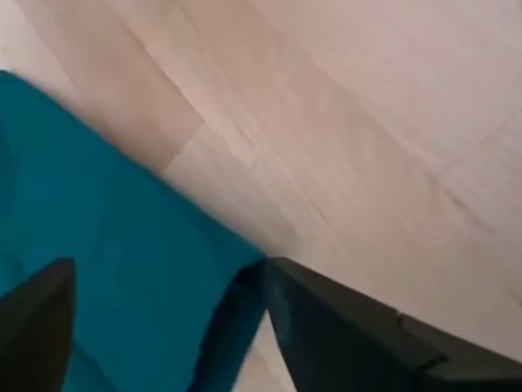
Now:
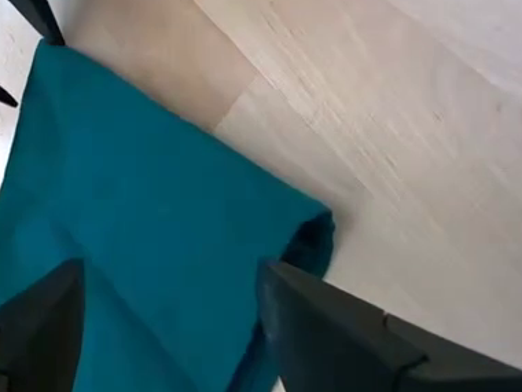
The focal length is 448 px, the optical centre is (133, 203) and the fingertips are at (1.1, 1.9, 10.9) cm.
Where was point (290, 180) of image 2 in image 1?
[231, 226]
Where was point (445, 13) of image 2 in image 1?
[366, 83]
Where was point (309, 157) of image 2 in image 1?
[249, 203]
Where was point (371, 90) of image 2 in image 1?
[303, 144]
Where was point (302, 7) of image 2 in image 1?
[244, 66]
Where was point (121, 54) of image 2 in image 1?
[77, 94]
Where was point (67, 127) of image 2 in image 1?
[22, 160]
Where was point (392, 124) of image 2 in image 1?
[320, 176]
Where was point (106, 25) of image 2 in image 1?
[63, 66]
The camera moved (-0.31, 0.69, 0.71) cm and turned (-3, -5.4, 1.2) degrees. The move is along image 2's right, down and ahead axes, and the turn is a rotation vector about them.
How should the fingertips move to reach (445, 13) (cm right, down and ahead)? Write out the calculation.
Match in image 1: (366, 83)
Lens distortion: small
Corrected for the turn = (366, 83) rotated by (3, 5.4, -1.2) degrees = (424, 44)
Disparity in y = 44 - 13 = 31 px
Pixels from centre = 44 - 203 = -159 px
Depth = (focal length · move down - pixels from centre · move ahead) / disparity = (448 · 0.69 - (-159) · 0.71) / 31 = (309.12 - (-112.89)) / 31 = 422.01 / 31 = 13.6 cm
Right of the camera = (x - centre x) · depth / focal length = (445 - 133) · 13.6 / 448 = 9.5 cm
Down from the camera = (y - centre y) · depth / focal length = (13 - 203) · 13.6 / 448 = -5.8 cm
From the fingertips = (right, down, depth) - fingertips = (9.5, -5.8, 13.6) - (1.1, 1.9, 10.9) = (8.4, -7.7, 2.7) cm
Between the fingers? no
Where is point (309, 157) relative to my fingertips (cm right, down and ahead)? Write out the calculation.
Match in image 1: (249, 203)
Lens distortion: small
Corrected for the turn = (249, 203) rotated by (3, 5.4, -1.2) degrees = (295, 176)
Disparity in y = 176 - 157 = 19 px
Pixels from centre = 176 - 203 = -27 px
Depth = (focal length · move down - pixels from centre · move ahead) / disparity = (448 · 0.69 - (-27) · 0.71) / 19 = (309.12 - (-19.17)) / 19 = 328.29 / 19 = 17.3 cm
Right of the camera = (x - centre x) · depth / focal length = (309 - 133) · 17.3 / 448 = 6.8 cm
Down from the camera = (y - centre y) · depth / focal length = (157 - 203) · 17.3 / 448 = -1.8 cm
From the fingertips = (right, down, depth) - fingertips = (6.8, -1.8, 17.3) - (1.1, 1.9, 10.9) = (5.7, -3.7, 6.4) cm
Between the fingers? no
